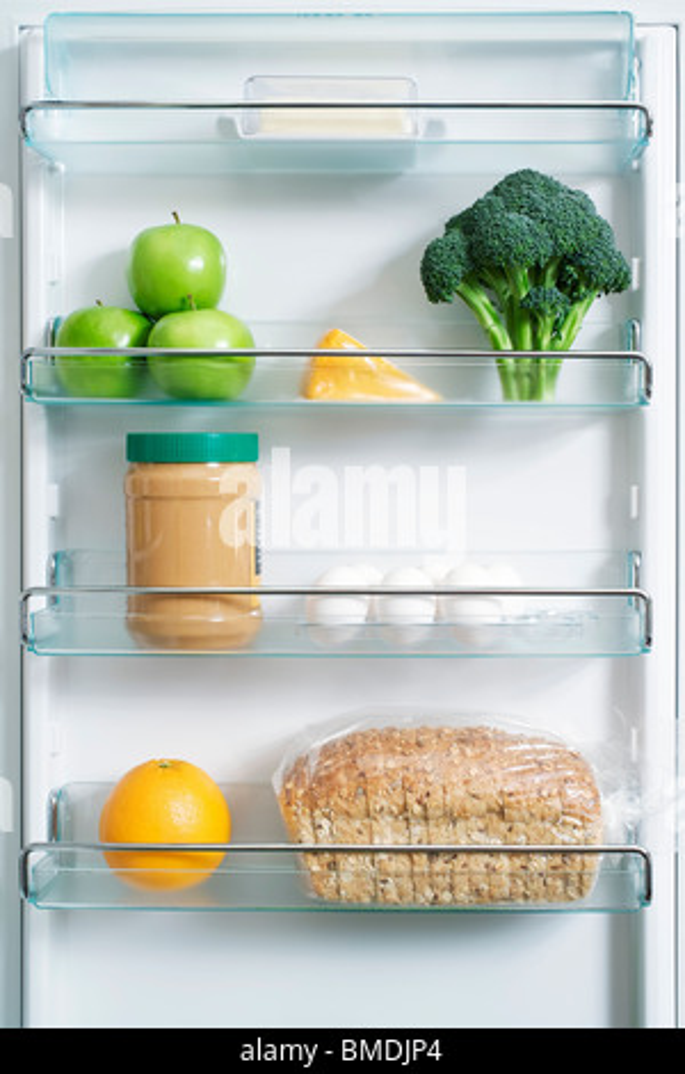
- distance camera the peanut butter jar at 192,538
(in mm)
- 1101 millimetres
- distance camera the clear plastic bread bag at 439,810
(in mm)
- 1098 millimetres
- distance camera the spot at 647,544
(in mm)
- 1155 millimetres
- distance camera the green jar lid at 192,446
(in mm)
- 1098 millimetres
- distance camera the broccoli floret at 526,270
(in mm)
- 1116 millimetres
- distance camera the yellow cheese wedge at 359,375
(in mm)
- 1121 millimetres
